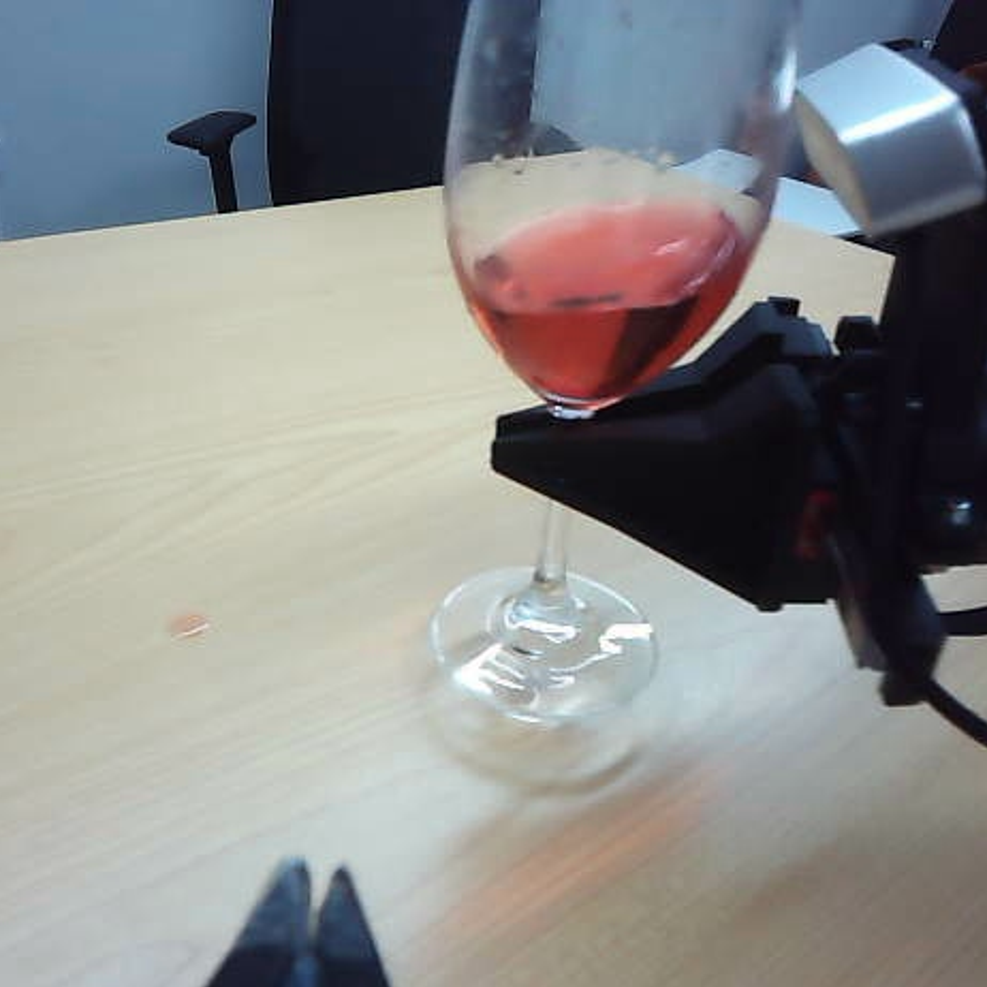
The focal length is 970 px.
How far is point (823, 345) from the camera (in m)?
0.27
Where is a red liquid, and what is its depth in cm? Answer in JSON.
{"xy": [590, 298], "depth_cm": 21.9}
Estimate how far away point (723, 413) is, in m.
0.25
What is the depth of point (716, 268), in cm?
22.0
